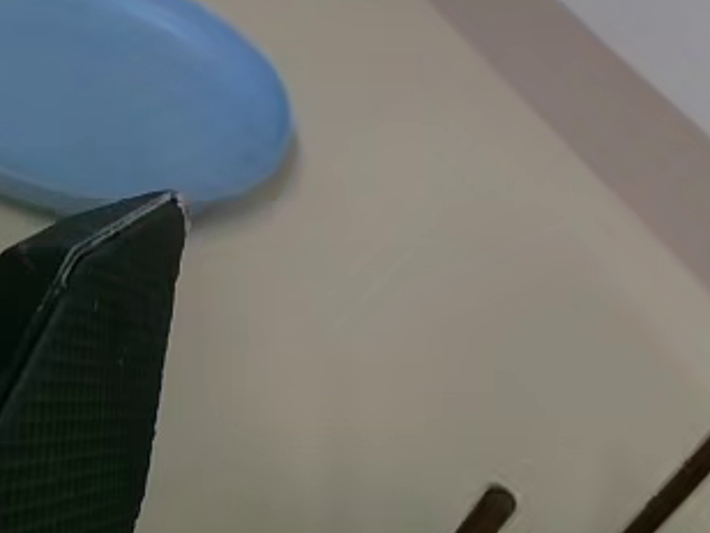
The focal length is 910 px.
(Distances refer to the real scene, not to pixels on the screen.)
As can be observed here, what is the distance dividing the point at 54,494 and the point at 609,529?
0.970 ft

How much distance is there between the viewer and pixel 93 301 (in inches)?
3.09

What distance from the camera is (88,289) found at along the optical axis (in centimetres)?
7.7

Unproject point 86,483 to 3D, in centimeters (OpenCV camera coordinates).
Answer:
(-2.2, 1.7, 7.8)

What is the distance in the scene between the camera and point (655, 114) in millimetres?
692

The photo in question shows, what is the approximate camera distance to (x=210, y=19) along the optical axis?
1.521 ft

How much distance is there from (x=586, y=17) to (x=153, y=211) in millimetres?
745

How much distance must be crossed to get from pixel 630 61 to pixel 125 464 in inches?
28.77

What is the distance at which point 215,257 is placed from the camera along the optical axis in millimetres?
362

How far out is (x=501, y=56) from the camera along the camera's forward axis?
0.654 metres

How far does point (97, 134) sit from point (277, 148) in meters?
0.078

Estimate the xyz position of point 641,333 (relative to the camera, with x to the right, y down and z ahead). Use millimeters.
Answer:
(140, 32, 443)

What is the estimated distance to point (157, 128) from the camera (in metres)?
0.405

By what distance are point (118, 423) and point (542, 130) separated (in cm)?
53.0

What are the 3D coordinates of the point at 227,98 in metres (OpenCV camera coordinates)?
(-0.061, -0.082, 0.438)

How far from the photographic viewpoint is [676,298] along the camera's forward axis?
48.2cm

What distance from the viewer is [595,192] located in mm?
542
